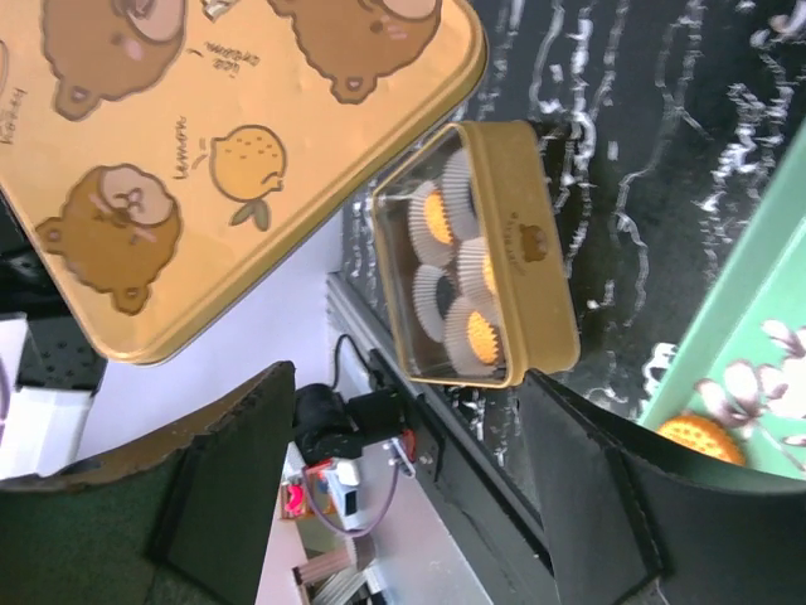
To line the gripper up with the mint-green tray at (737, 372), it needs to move 16.2 cm right.
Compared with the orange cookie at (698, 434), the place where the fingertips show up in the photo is higher.
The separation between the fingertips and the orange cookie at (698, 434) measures 18.6 cm.
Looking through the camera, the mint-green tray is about 23.7 cm away.
